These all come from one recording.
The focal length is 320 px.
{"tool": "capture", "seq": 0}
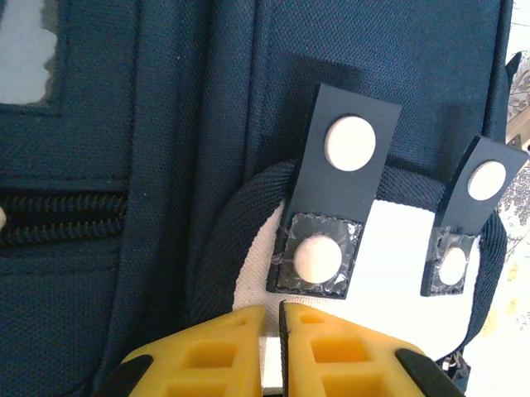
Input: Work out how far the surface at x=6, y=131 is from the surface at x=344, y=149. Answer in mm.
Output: 78 mm
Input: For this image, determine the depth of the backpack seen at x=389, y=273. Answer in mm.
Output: 105 mm
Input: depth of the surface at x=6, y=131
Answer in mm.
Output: 70 mm
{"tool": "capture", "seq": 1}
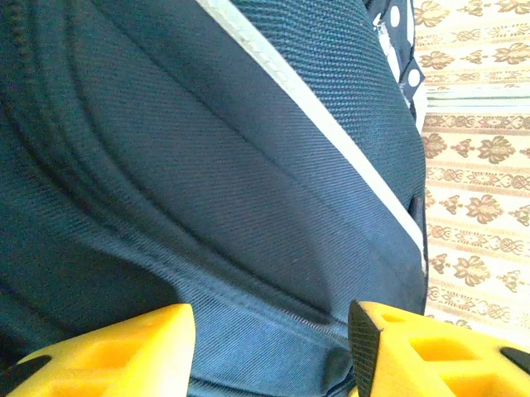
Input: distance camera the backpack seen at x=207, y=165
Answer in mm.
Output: 80 mm
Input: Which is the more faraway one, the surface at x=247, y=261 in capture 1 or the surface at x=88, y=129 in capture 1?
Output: the surface at x=247, y=261 in capture 1
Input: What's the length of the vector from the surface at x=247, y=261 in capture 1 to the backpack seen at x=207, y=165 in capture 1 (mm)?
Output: 30 mm
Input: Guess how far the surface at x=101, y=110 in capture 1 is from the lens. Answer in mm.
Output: 63 mm
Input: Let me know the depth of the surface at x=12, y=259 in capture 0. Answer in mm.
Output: 72 mm
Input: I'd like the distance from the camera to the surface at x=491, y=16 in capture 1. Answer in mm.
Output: 544 mm
